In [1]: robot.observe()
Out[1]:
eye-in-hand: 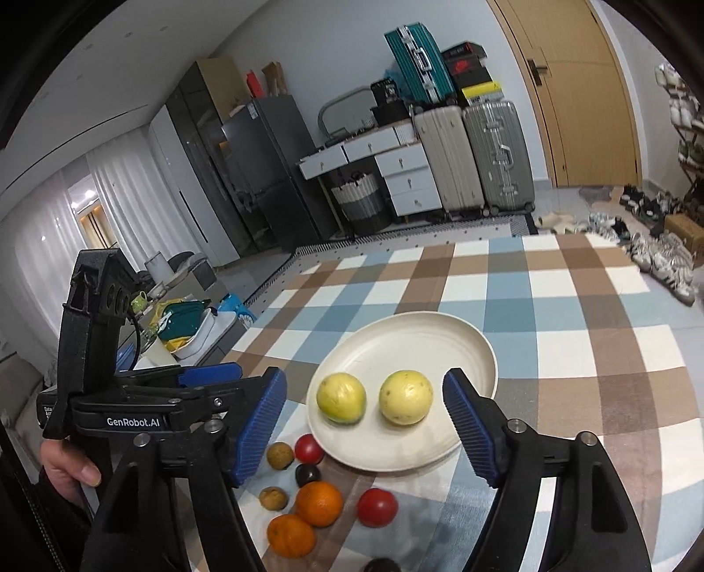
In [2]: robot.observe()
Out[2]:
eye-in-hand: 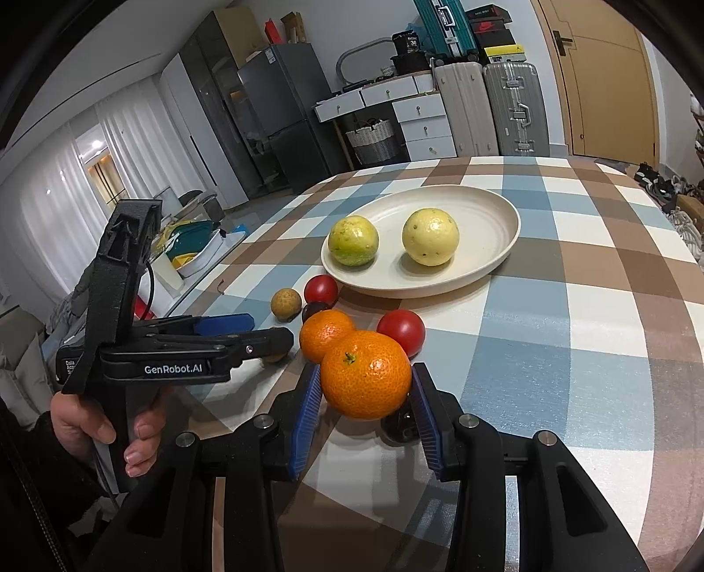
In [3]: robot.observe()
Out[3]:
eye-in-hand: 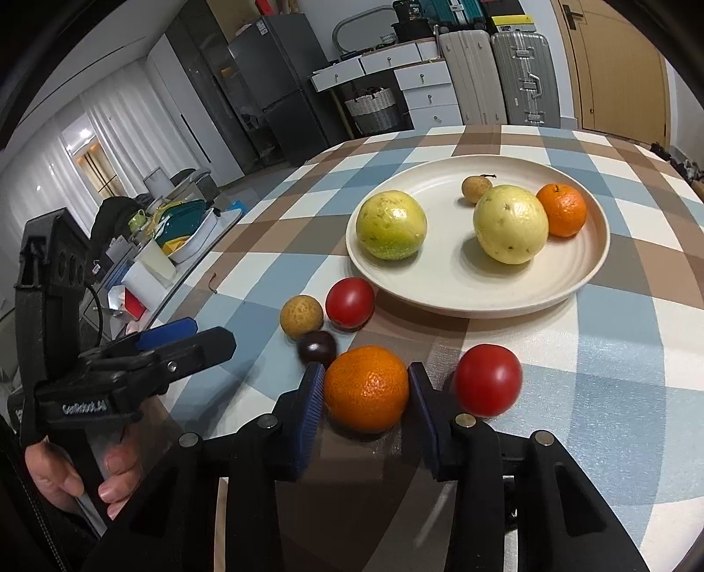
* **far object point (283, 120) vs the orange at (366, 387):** point (283, 120)
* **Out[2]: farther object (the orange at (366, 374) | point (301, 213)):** point (301, 213)
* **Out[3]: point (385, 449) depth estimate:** 13 cm
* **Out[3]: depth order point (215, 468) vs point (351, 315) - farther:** point (351, 315)
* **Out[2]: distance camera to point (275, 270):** 37 cm
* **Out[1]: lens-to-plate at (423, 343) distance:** 35 cm
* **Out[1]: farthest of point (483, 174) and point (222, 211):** point (222, 211)
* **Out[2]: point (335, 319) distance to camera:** 20 cm
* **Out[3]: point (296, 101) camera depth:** 211 cm
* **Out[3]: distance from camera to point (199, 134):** 292 cm
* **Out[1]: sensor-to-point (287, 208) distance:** 285 cm
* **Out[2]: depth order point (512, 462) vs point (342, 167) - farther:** point (342, 167)
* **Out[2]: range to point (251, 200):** 385 cm
